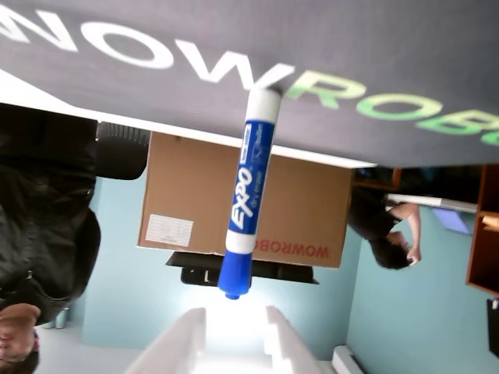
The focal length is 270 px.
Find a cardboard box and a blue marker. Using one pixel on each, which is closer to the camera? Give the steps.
Cardboard box: pixel (191, 173), depth ≈ 50.9 cm
Blue marker: pixel (263, 101), depth ≈ 14.5 cm
Compare the depths: 14.5 < 50.9
Closer: blue marker
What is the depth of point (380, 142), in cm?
22.0
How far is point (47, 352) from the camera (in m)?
2.75
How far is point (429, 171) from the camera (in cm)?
160.8
